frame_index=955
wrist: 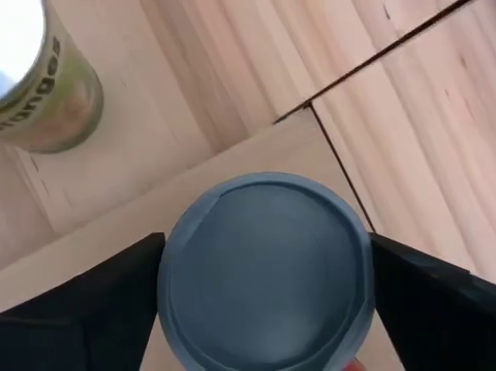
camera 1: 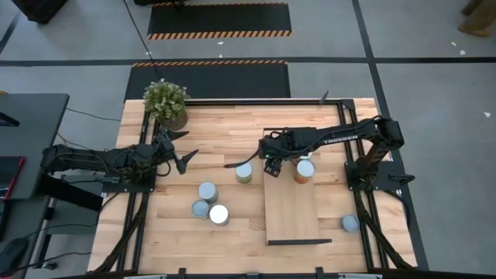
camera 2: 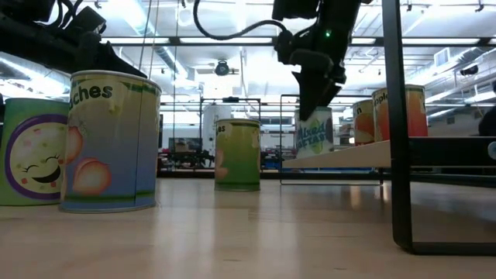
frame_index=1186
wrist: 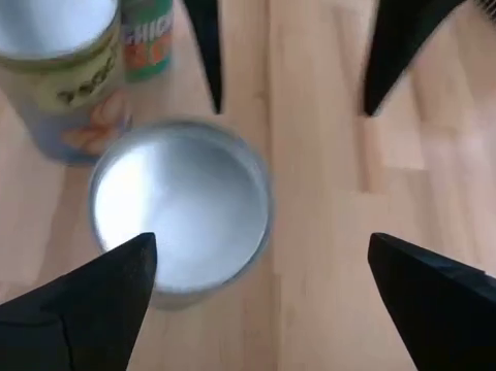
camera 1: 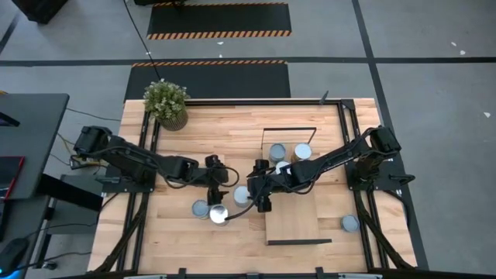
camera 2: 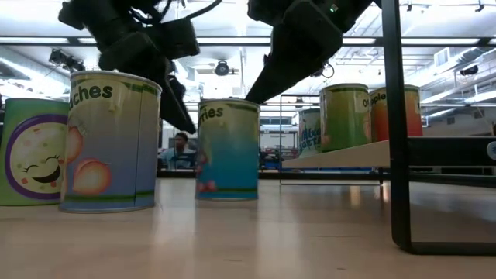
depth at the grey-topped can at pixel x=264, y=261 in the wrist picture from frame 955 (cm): 9.9
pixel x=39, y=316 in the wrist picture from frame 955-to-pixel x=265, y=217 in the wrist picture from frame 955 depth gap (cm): 4.6
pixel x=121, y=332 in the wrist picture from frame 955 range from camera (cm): 7.3
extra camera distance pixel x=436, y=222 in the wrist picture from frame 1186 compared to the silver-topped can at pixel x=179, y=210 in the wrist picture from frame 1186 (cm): 13.9
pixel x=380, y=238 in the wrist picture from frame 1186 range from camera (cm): 10.2
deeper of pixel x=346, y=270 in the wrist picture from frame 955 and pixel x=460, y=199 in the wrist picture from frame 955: pixel x=460, y=199 in the wrist picture from frame 955
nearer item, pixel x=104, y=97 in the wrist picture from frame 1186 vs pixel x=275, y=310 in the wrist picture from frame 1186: pixel x=104, y=97 in the wrist picture from frame 1186
